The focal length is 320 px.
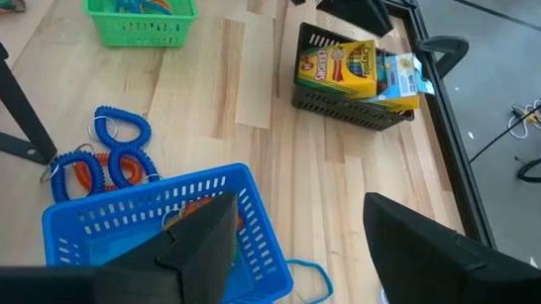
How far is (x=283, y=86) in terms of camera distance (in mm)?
422

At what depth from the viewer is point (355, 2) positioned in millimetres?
336

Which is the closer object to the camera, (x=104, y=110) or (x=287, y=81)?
(x=104, y=110)

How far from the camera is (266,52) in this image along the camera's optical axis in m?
0.444

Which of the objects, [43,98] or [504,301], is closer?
[504,301]

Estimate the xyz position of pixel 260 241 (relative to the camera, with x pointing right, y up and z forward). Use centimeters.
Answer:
(-0.9, -7.5, 27.1)

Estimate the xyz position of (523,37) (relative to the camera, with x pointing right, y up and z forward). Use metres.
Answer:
(2.157, 0.978, 2.657)

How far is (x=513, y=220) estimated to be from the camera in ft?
5.193

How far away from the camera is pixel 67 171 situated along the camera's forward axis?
0.950ft

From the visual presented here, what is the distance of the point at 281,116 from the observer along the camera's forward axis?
396mm

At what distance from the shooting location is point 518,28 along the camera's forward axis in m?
2.721

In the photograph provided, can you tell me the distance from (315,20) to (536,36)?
3.287 m

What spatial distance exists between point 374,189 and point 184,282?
35.0 cm

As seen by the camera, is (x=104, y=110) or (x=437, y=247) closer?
(x=437, y=247)

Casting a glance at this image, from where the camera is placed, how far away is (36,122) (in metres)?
0.248

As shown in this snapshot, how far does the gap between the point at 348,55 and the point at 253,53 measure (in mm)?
129

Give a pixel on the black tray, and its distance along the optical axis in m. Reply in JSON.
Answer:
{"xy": [354, 108], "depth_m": 0.395}

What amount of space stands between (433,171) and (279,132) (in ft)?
0.711
